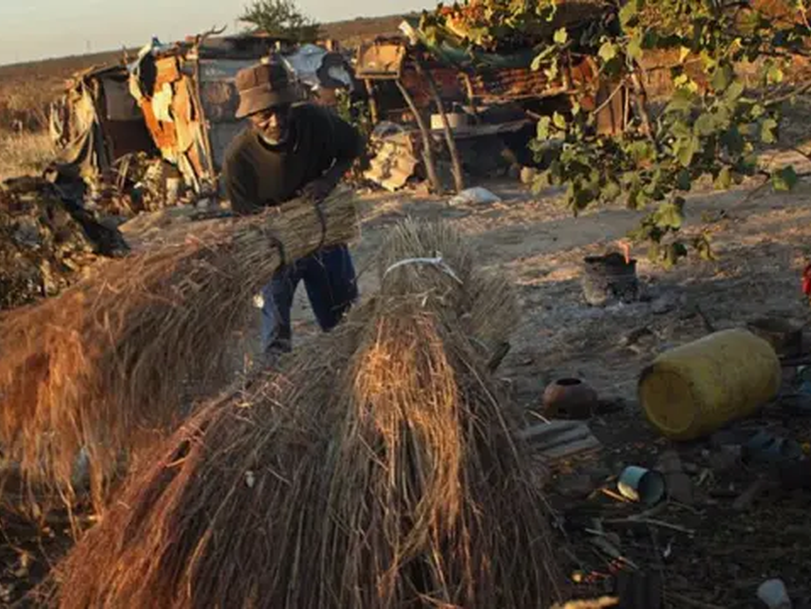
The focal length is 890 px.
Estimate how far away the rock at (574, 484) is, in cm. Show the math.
Edges: (553, 486), (596, 487)
True size ≈ 19.0 cm
Size in the image = sqrt((596 - 553)^2 + (487 - 486)^2) = 43 px
Distance from the camera = focal length * true size / size in the image = 890 * 19.0 / 43 = 393.3 cm
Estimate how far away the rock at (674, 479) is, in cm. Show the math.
Edges: (662, 452), (687, 503)
True size ≈ 24.9 cm
Size in the image = sqrt((687 - 662)^2 + (503 - 452)^2) = 57 px
Distance from the camera = focal length * true size / size in the image = 890 * 24.9 / 57 = 388.8 cm
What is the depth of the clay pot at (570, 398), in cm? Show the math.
Edges: (541, 398), (598, 398)
True size ≈ 30.8 cm
Size in the image = 598 - 541 = 57 px
Distance from the camera = focal length * true size / size in the image = 890 * 30.8 / 57 = 480.9 cm
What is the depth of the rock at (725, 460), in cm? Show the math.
Edges: (708, 458), (740, 458)
True size ≈ 14.9 cm
Size in the image = 740 - 708 = 32 px
Distance from the camera = focal length * true size / size in the image = 890 * 14.9 / 32 = 414.4 cm
